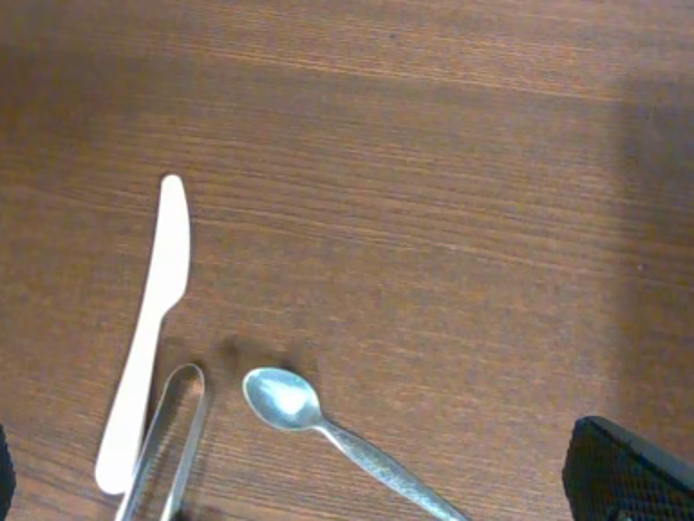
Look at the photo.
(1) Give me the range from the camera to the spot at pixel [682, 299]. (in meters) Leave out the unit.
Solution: 0.319
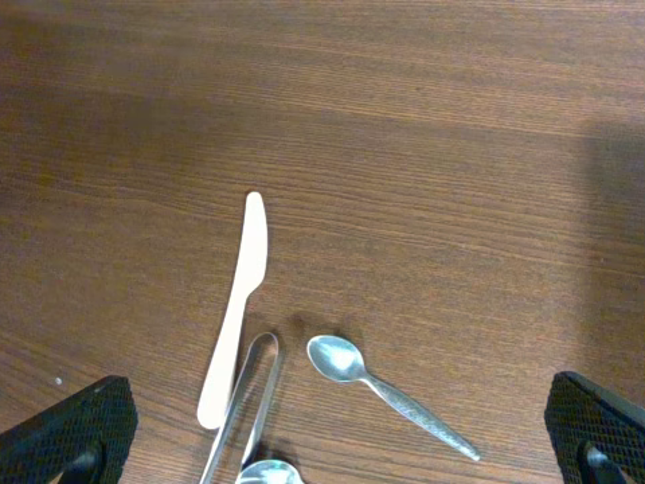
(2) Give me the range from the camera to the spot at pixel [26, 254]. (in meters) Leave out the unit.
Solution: 0.382
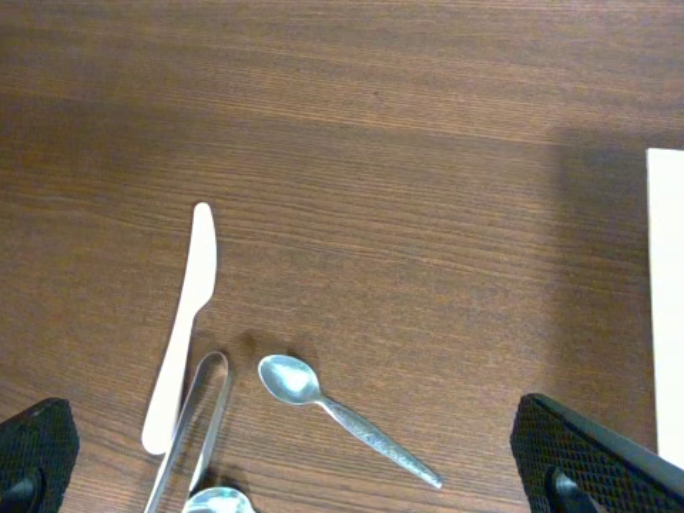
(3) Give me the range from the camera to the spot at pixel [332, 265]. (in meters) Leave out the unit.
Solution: 0.332
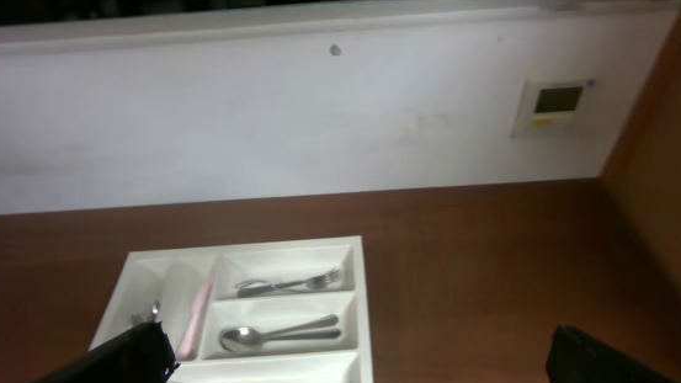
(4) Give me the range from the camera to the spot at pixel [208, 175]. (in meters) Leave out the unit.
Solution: 0.869
